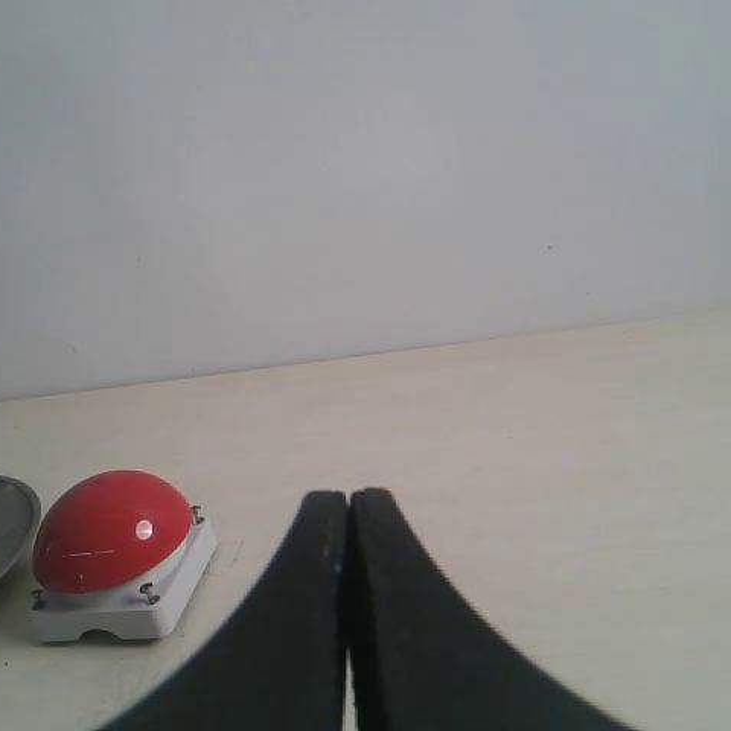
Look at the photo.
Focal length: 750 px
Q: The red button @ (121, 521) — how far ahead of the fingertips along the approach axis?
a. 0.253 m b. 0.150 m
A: a.
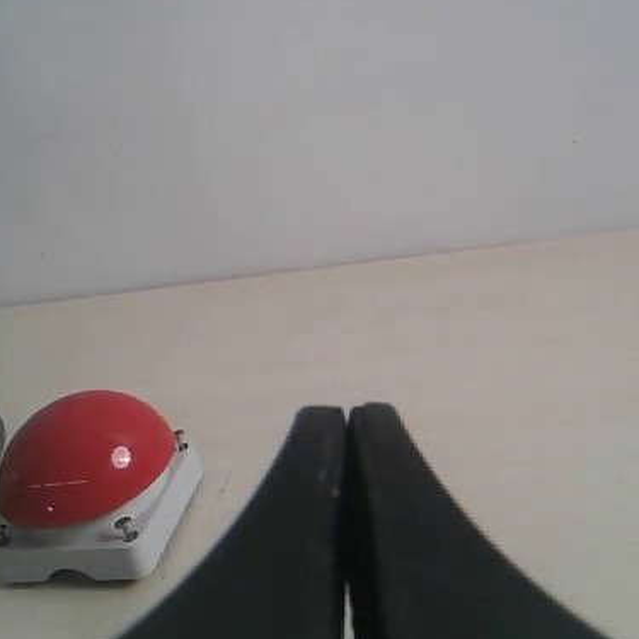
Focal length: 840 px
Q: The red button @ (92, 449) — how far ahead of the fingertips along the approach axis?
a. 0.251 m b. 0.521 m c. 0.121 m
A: a.
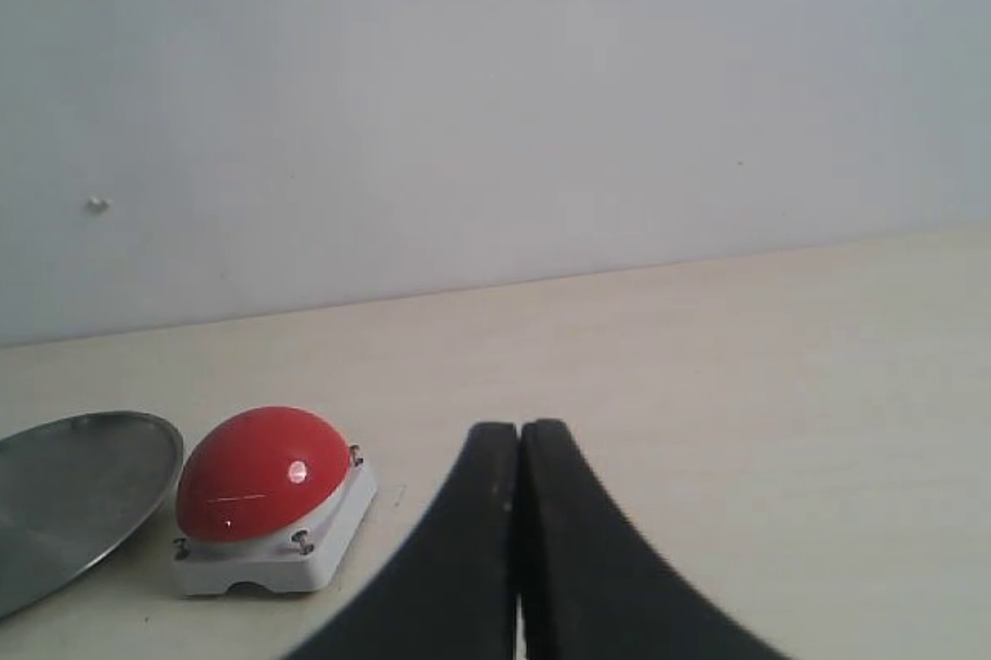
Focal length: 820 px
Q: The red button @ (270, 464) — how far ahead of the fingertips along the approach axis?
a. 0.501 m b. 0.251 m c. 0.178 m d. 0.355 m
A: b.
